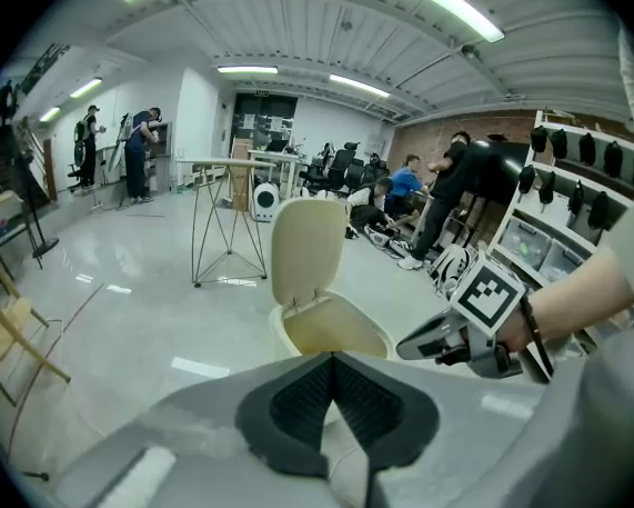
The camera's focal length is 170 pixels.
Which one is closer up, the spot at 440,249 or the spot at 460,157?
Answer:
That's the spot at 460,157.
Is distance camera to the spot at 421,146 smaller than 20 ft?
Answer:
Yes.
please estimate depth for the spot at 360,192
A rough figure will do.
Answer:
The spot at 360,192 sits about 7 ft away.
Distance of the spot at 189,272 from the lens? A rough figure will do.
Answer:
Somewhere near 3 ft.
